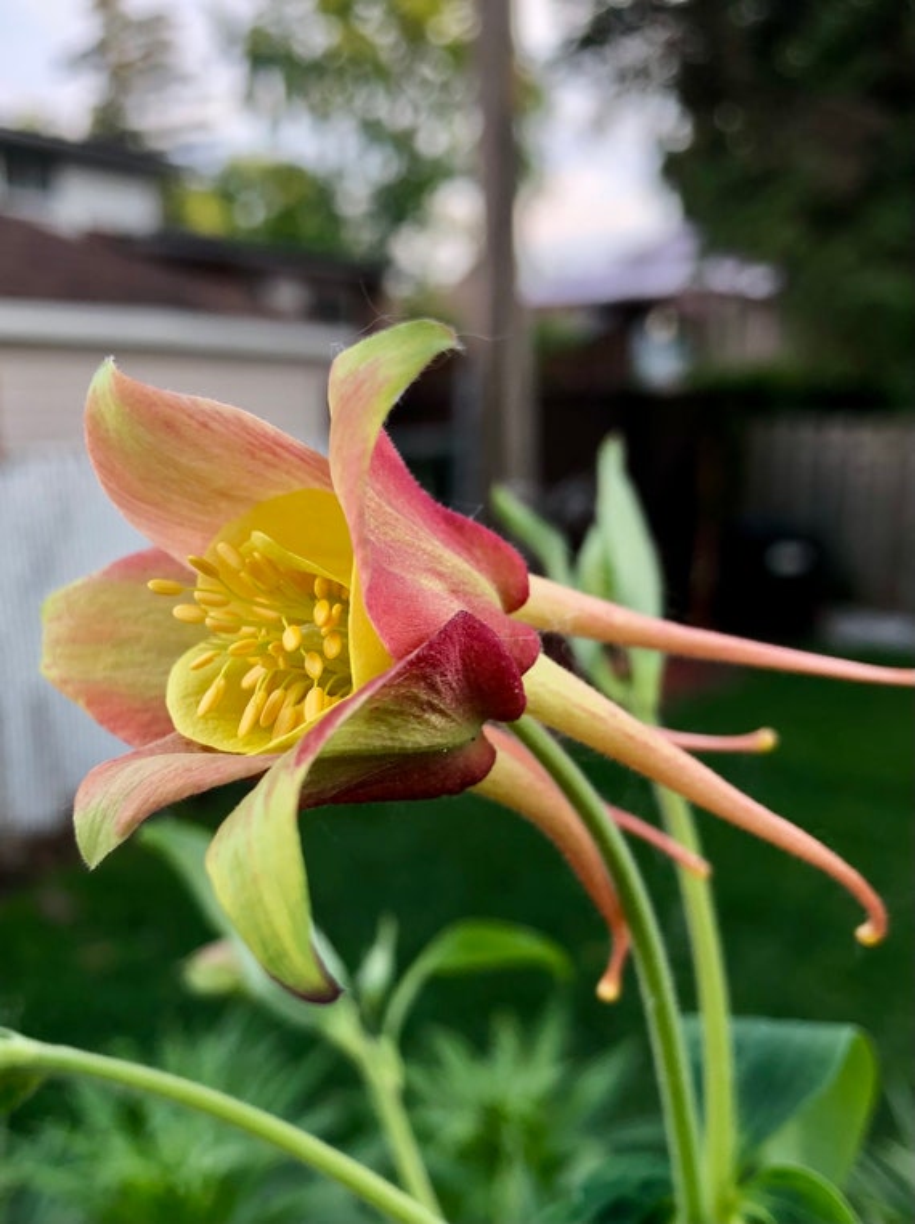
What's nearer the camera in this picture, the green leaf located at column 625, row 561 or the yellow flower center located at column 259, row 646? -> The yellow flower center is closer.
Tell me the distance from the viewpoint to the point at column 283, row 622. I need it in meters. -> Roughly 0.182 meters.
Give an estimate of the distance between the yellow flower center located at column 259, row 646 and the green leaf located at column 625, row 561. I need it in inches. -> Looks like 2.5 inches.
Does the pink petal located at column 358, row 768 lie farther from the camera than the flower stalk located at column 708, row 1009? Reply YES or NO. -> NO
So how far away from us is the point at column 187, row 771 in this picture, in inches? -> Around 6.4 inches.
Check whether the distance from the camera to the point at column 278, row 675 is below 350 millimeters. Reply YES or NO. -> YES
